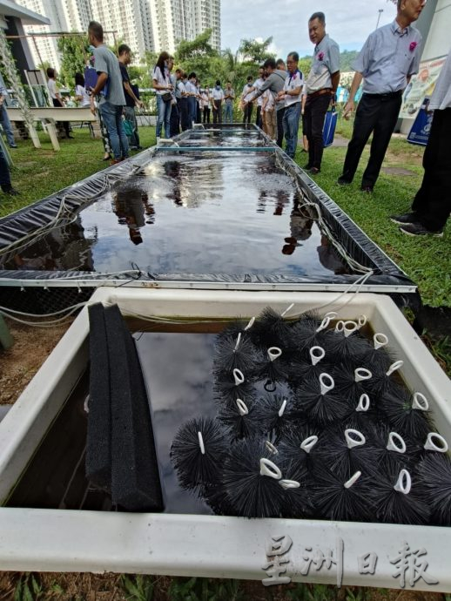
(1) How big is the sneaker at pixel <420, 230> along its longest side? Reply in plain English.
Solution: The length of the sneaker at pixel <420, 230> is about 0.27 m.
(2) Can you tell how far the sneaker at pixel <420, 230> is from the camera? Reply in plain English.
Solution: Looking through the camera, the sneaker at pixel <420, 230> is about 2.27 m away.
